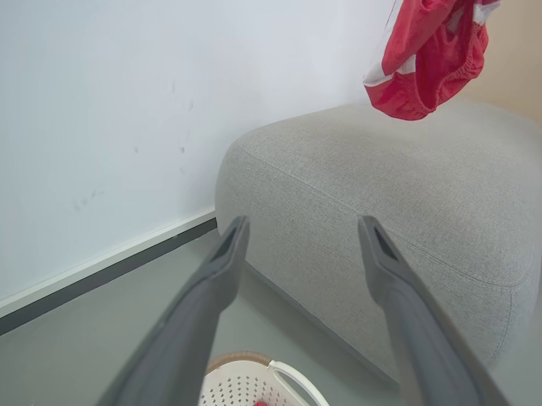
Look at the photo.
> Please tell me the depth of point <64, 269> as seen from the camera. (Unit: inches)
21.5 in
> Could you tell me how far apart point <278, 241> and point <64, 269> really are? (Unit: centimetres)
42.1 cm
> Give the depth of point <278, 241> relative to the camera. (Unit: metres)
0.455 m
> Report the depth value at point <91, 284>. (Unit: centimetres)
59.2 cm
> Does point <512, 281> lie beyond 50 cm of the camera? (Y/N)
N
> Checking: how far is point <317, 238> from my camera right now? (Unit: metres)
0.399 m
